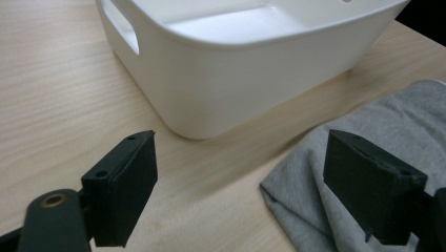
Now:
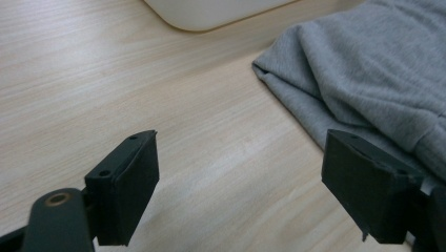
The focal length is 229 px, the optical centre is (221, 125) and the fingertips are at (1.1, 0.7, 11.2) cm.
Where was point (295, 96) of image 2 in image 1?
[306, 236]
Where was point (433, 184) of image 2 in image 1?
out of view
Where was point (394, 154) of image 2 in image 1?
out of view
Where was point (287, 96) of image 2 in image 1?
[298, 236]
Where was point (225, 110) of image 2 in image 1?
out of view
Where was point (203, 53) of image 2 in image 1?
[207, 168]
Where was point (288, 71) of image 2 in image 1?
[299, 205]
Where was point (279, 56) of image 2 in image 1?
[289, 184]
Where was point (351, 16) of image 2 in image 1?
[362, 125]
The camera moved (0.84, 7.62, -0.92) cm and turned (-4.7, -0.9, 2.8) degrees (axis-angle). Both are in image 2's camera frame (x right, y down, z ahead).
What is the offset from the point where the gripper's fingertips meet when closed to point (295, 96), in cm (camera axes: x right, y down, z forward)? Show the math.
In image 1: (306, 236)
Lens distortion: small
With the camera's turn undone = (306, 236) rotated by (4.7, 0.9, -2.8) degrees = (312, 210)
Disparity in y = 210 − 96 = 114 px
Pixels from centre = 210 − 125 = 85 px
Depth = (focal length × move down − pixels from centre × move ahead) ÷ disparity = (229 × 7.62 − 85 × (-0.92)) ÷ 114 = (1744.98 − (-78.2)) ÷ 114 = 1823.18 ÷ 114 = 16.0 cm
Right of the camera = (x − centre x) × depth ÷ focal length = (295 − 221) × 16.0 ÷ 229 = 5.2 cm
Down from the camera = (y − centre y) × depth ÷ focal length = (96 − 125) × 16.0 ÷ 229 = -2.0 cm
Offset = (right, down, depth) − fingertips = (5.2, -2.0, 16.0) − (1.1, 0.7, 11.2) = (4.1, -2.7, 4.8) cm
Between the fingers? no
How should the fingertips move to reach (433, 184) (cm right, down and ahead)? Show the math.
In image 1: out of view, so can't triangulate
Depth ≈ 12.2 cm
Right of the camera = (x − centre x) × depth ÷ focal length = (433 − 221) × 12.2 ÷ 229 = 11.3 cm
Down from the camera = (y − centre y) × depth ÷ focal length = (184 − 125) × 12.2 ÷ 229 = 3.1 cm
Offset = (right, down, depth) − fingertips = (11.3, 3.1, 12.2) − (1.1, 0.7, 11.2) = (10.2, 2.4, 1.0) cm
Between the fingers? no
